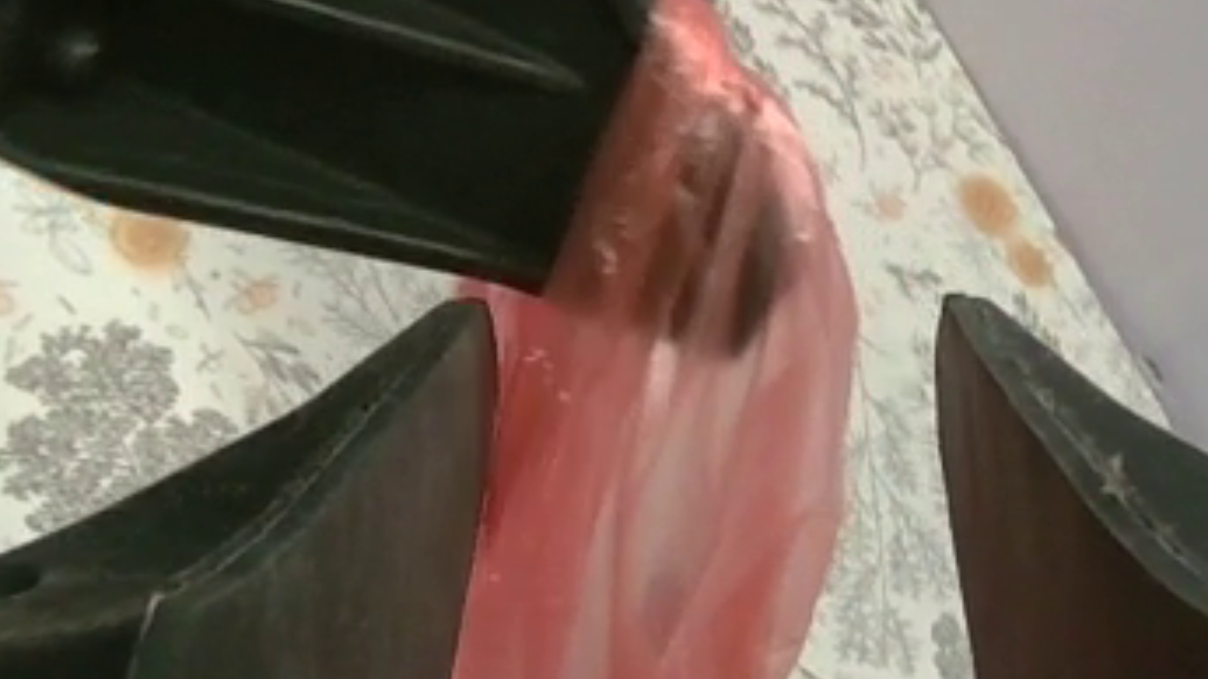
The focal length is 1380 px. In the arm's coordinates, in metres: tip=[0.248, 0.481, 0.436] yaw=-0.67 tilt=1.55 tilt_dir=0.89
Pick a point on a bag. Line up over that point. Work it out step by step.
Bag: pixel (674, 379)
Where the gripper would land: (713, 328)
Offset right in the image ≈ -0.005 m
Offset up in the image ≈ -0.009 m
Image right, in the arm's axes = (cos(yaw), sin(yaw)) = (cos(-0.67), sin(-0.67)) = (0.784, -0.621)
Image up, in the arm's axes = (-sin(yaw), cos(yaw)) = (0.621, 0.784)
Move = offset right × image right + offset up × image up = -0.005 × (0.784, -0.621) + (-0.009) × (0.621, 0.784) = (-0.010, -0.004) m
New position = tip + move = (0.248, 0.481) + (-0.010, -0.004) = (0.238, 0.477) m
Length of the move = √((-0.010)² + (-0.004)²) = 0.011 m
Lined up already (within 0.02 m)? 0.011 < 0.02, so yes
